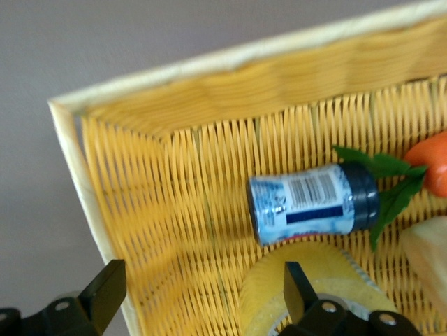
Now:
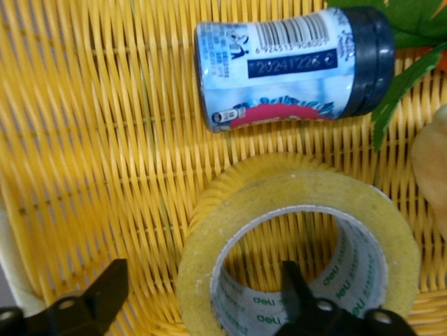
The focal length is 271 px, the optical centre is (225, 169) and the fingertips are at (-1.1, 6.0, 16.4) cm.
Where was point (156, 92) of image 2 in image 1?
[215, 205]
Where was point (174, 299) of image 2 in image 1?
out of view
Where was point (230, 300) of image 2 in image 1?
out of view
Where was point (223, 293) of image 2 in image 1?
out of view
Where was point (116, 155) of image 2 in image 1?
[187, 247]
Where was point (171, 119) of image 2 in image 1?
[225, 222]
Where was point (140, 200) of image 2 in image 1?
[203, 276]
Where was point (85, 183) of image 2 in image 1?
[169, 271]
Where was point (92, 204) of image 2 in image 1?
[173, 284]
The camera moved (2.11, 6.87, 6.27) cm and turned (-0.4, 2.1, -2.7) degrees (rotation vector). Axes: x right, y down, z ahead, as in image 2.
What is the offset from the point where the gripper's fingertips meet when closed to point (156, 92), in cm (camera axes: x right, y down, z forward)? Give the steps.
Same point in image 1: (215, 205)
Lens distortion: small
Corrected for the turn = (215, 205) rotated by (0.4, -2.1, 2.7) degrees = (203, 202)
Disparity in y = 202 − 92 = 110 px
Pixels from centre = 202 − 169 = 33 px
Depth = (focal length × move down − pixels from centre × move ahead) / disparity = (271 × 6.87 − 33 × 6.27) / 110 = (1861.77 − 206.91) / 110 = 1654.86 / 110 = 15.0 cm
Right of the camera = (x − centre x) × depth / focal length = (156 − 225) × 15.0 / 271 = -3.8 cm
Down from the camera = (y − centre y) × depth / focal length = (92 − 169) × 15.0 / 271 = -4.3 cm
Offset = (right, down, depth) − fingertips = (-3.8, -4.3, 15.0) − (-1.1, 6.0, 16.4) = (-2.7, -10.3, -1.4) cm
Between the fingers? no
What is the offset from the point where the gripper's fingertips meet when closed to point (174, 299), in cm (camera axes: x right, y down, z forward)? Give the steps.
Same point in image 1: out of view, so can't triangulate
Estimated depth ≈ 18.3 cm
Right of the camera = (x − centre x) × depth / focal length = (174 − 225) × 18.3 / 271 = -3.4 cm
Down from the camera = (y − centre y) × depth / focal length = (299 − 169) × 18.3 / 271 = 8.8 cm
Offset = (right, down, depth) − fingertips = (-3.4, 8.8, 18.3) − (-1.1, 6.0, 16.4) = (-2.3, 2.8, 1.9) cm
Between the fingers? no
